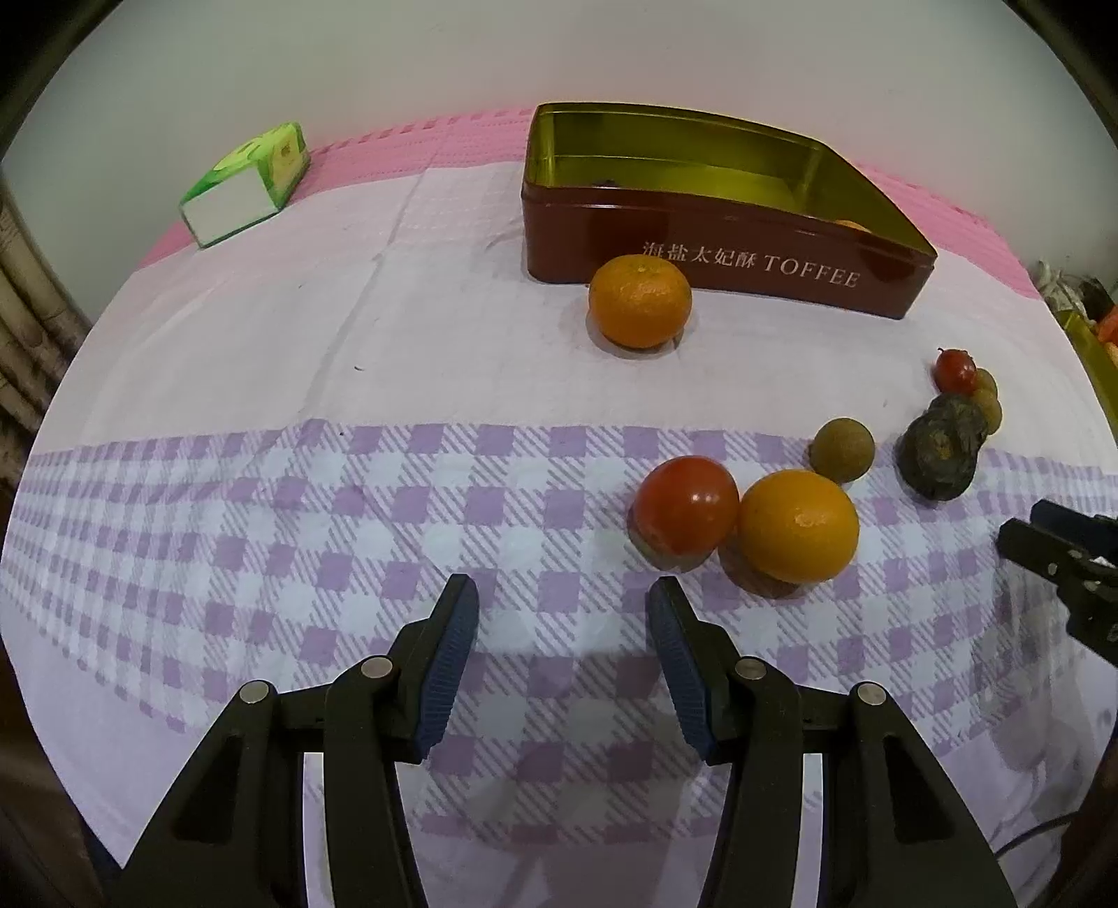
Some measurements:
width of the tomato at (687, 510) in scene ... 3 cm
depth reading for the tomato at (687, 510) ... 11 cm
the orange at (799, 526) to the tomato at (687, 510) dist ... 3 cm
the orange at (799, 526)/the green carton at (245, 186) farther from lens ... The green carton
